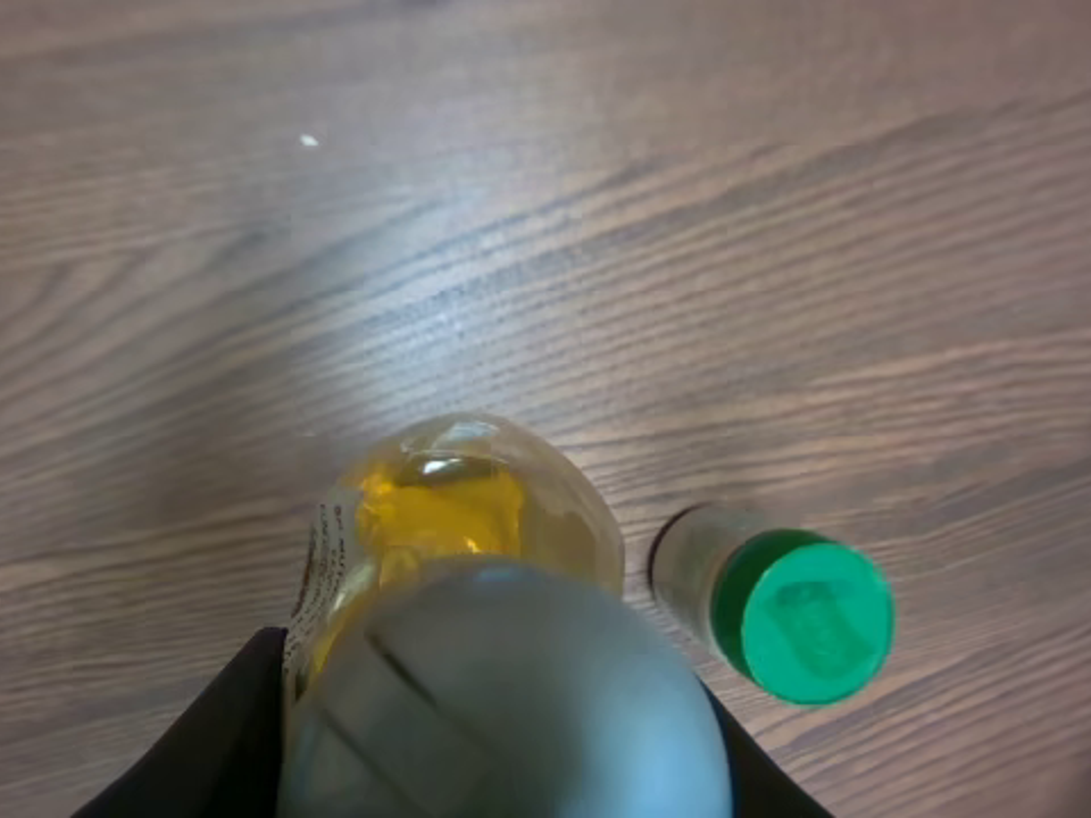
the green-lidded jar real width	2.4in.
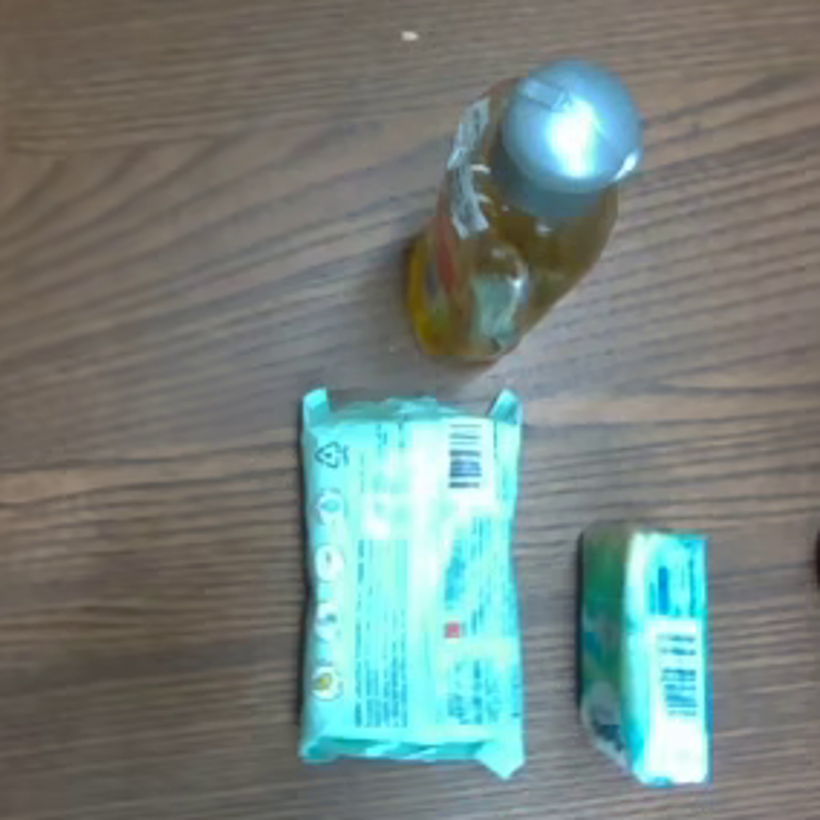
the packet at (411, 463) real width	2.7in.
